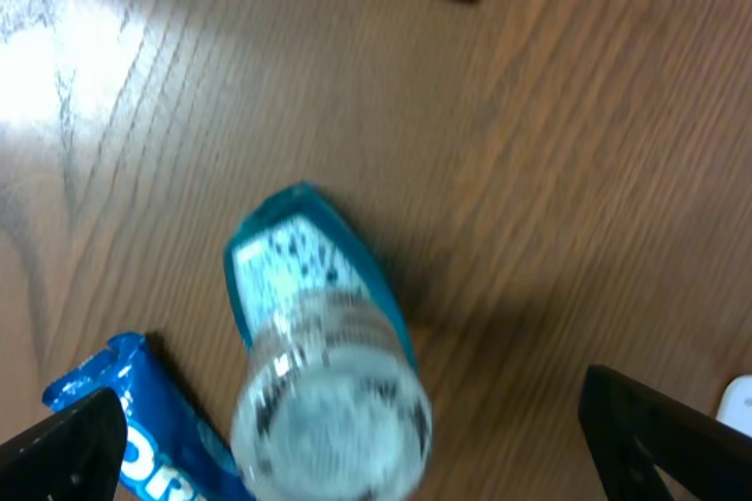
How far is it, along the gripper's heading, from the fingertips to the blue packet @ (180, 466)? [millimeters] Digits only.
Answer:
82
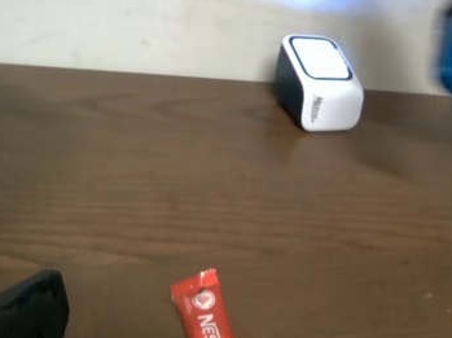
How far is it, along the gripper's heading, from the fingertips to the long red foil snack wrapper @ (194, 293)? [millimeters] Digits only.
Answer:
142
